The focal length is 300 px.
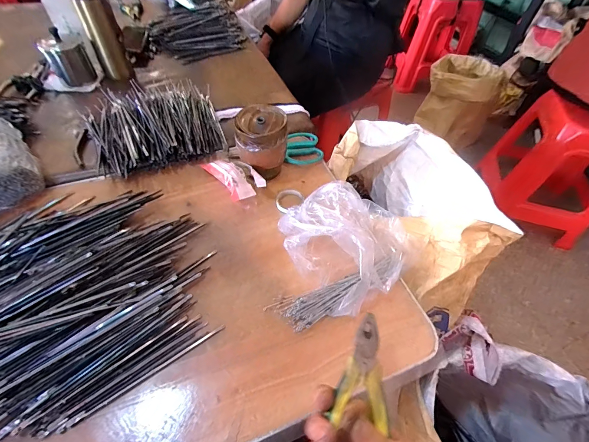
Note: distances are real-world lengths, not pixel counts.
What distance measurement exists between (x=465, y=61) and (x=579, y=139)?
0.746 meters

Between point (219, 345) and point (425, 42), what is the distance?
6.541 ft

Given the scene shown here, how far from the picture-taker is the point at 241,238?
0.464 m

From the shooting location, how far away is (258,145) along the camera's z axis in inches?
18.31

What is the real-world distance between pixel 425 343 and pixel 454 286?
0.096m

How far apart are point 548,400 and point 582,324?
0.762 m

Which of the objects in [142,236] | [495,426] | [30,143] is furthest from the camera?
[495,426]

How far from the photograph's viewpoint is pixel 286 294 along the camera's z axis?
1.373ft

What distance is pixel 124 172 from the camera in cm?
50.7

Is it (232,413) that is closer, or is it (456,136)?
(232,413)

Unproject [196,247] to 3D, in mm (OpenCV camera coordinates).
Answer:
(-149, 40, 450)

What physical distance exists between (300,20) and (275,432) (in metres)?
1.144

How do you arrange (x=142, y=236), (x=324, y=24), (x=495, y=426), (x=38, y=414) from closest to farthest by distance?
1. (x=38, y=414)
2. (x=142, y=236)
3. (x=495, y=426)
4. (x=324, y=24)

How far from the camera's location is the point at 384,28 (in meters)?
0.884

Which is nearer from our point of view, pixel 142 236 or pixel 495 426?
pixel 142 236

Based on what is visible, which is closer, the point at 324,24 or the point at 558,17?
the point at 324,24

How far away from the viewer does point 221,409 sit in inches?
13.04

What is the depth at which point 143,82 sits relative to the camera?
696mm

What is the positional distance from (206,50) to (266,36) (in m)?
0.345

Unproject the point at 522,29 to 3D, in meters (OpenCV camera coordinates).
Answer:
(1.207, -1.011, 1.563)

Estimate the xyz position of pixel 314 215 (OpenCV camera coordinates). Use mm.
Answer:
(31, -9, 453)

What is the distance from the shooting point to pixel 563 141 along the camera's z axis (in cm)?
99.0

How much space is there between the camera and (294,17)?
1.028 metres
